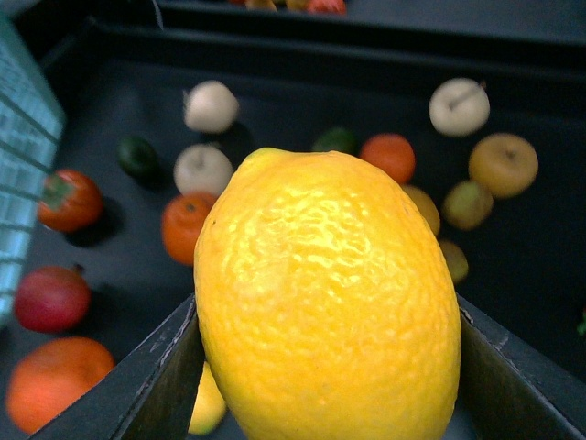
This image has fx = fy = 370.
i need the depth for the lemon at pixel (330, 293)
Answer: about 7.1 cm
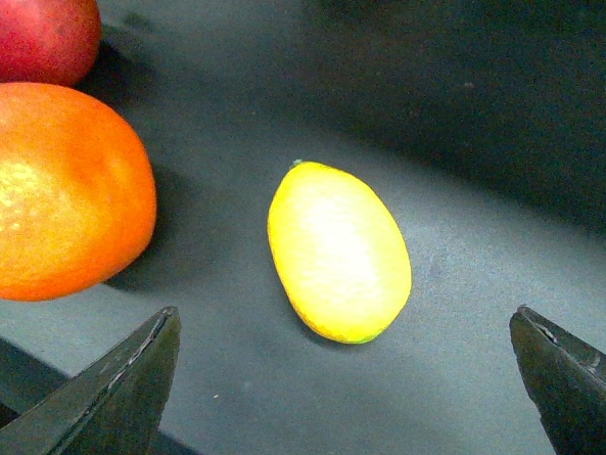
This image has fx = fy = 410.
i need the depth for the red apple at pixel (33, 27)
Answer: about 20.6 cm
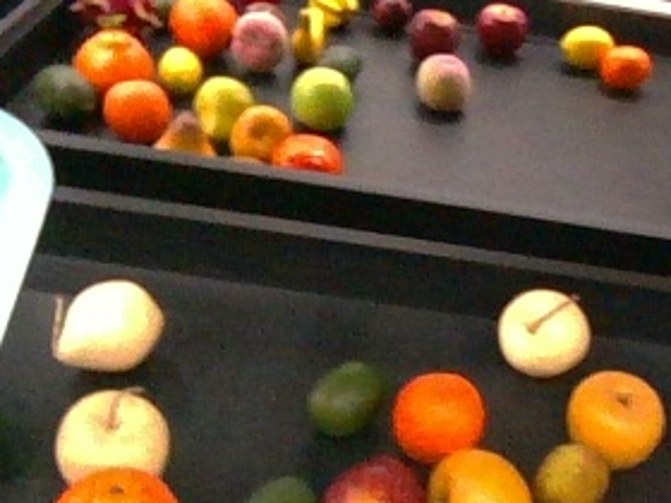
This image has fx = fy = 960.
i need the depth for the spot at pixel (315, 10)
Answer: about 160.3 cm
